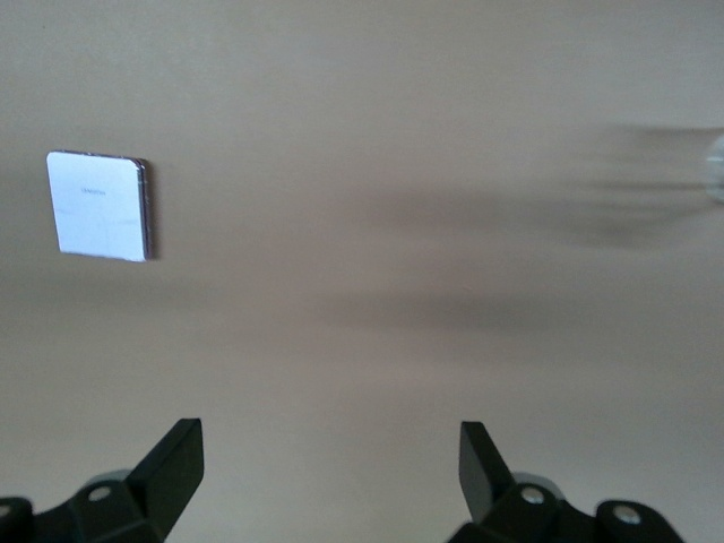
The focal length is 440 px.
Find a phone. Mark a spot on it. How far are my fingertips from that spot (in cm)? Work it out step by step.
Where the fingertips would meet: pixel (336, 432), depth ≈ 16.4 cm
Phone: pixel (100, 206), depth ≈ 36.3 cm
Forward = object depth − fingertip depth = 36.3 − 16.4 = 19.9 cm
Right of the fingertips ≈ -21.1 cm
Down from the fingertips ≈ -11.6 cm
Distance = √(forward² + right² + down²) = √(19.9² + (-21.1)² + (-11.6)²) = 31.2 cm
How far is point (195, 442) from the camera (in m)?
0.144
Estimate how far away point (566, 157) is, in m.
0.359
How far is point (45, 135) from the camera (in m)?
0.358
